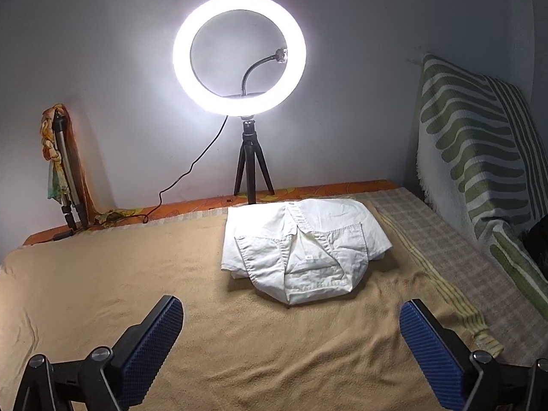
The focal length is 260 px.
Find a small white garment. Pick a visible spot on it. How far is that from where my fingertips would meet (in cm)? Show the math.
Where the fingertips would meet: pixel (291, 297), depth ≈ 12.9 cm
Small white garment: pixel (303, 250), depth ≈ 42.8 cm
Ahead = object depth - fingertip depth = 42.8 - 12.9 = 29.9 cm
Right of the fingertips ≈ 2.2 cm
Down from the fingertips ≈ 0.6 cm
Distance = √(ahead² + right² + down²) = √(29.9² + 2.2² + 0.6²) = 30.0 cm
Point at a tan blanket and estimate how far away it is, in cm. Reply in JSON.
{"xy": [270, 403], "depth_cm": 23.4}
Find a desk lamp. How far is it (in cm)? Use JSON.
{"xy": [244, 106], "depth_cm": 52.8}
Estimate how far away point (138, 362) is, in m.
0.07
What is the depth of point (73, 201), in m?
0.51
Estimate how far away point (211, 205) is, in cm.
63.4
